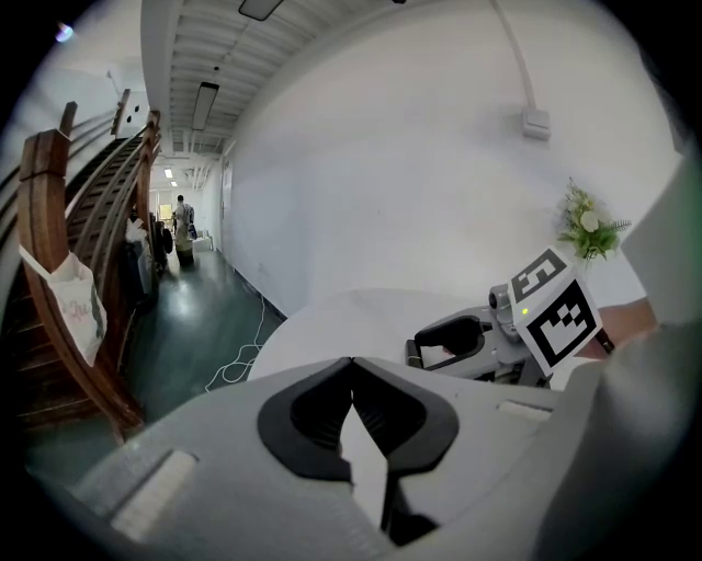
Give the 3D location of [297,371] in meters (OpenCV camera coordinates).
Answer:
(-0.029, 0.053, 0.084)

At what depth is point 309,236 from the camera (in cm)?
92.8

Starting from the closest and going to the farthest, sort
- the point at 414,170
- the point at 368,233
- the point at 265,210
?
the point at 414,170 < the point at 368,233 < the point at 265,210

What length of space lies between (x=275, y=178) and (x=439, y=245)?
122.9 centimetres

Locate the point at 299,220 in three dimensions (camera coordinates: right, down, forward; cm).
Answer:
(-30.7, -35.7, 96.3)

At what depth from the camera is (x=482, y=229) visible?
411 mm

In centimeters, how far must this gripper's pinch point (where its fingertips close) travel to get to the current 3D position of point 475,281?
52.1

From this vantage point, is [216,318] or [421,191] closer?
[421,191]

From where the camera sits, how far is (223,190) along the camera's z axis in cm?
224.9

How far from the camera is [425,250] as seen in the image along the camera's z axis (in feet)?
1.78

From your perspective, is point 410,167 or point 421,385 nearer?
point 421,385

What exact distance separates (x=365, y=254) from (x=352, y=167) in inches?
15.91

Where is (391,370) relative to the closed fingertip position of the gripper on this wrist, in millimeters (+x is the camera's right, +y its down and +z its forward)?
(15, -1, -26)

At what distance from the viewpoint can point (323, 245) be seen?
870 mm

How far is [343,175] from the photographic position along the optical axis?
69.6cm

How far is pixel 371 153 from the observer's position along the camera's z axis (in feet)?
1.92

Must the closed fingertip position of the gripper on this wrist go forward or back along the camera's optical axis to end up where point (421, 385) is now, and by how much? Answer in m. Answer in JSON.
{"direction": "back", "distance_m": 0.042}

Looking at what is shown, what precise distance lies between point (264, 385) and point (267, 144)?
5.767 ft

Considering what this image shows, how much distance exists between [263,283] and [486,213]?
1710 millimetres

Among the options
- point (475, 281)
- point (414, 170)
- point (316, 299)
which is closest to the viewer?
point (475, 281)

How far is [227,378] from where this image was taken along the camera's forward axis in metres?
0.95

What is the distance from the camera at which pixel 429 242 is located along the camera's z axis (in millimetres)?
528

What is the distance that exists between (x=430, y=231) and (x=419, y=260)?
107 mm

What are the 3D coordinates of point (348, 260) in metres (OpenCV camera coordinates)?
(-0.007, -0.087, 0.777)

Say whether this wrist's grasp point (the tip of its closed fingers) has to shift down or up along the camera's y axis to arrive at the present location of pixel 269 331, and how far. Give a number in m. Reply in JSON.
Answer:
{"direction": "down", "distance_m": 0.418}

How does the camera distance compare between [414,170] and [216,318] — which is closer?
[414,170]

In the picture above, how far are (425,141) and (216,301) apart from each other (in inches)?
90.08
